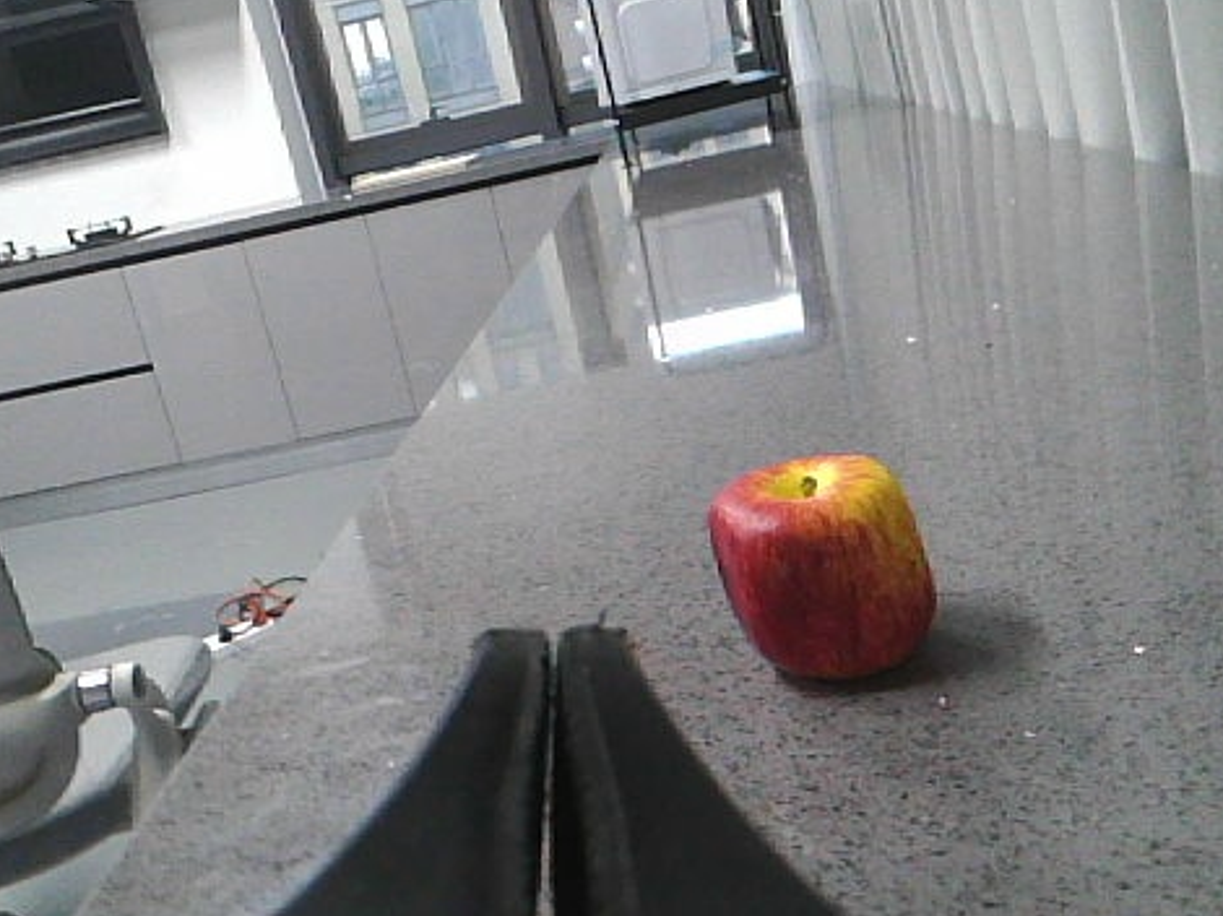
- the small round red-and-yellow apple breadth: 6.3 centimeters.
